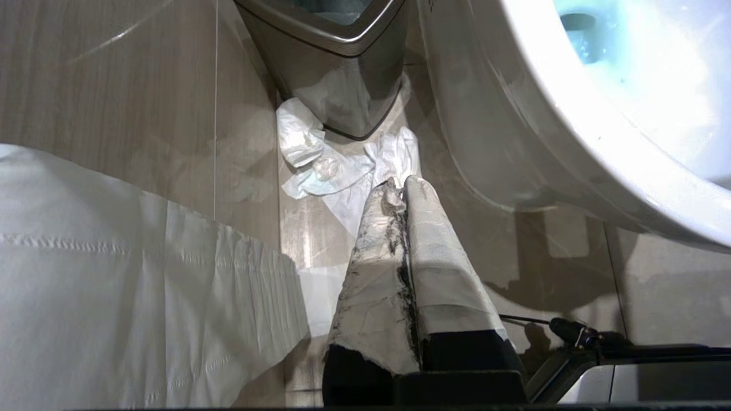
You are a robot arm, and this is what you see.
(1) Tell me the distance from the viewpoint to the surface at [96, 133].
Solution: It's 24.6 cm away.
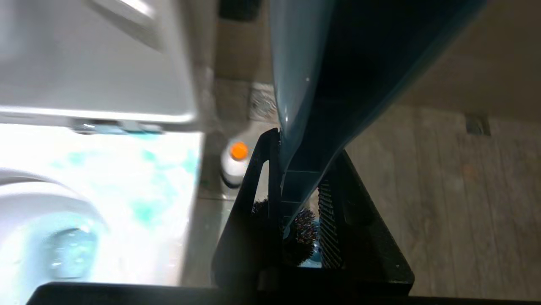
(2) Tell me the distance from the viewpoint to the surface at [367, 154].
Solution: It's 84.2 cm away.
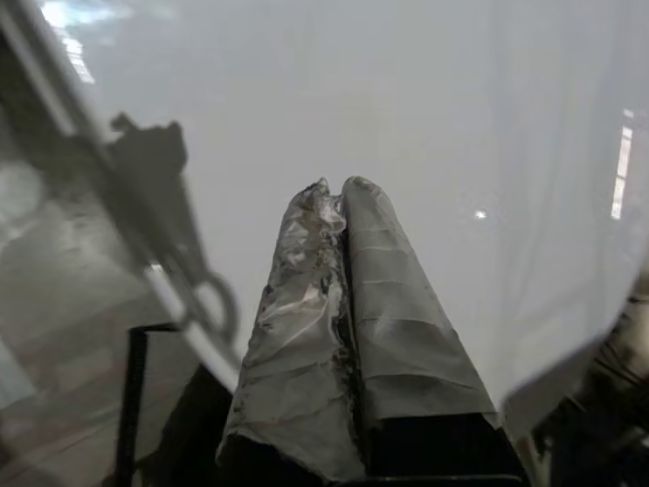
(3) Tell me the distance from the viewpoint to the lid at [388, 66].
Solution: It's 28.4 cm away.
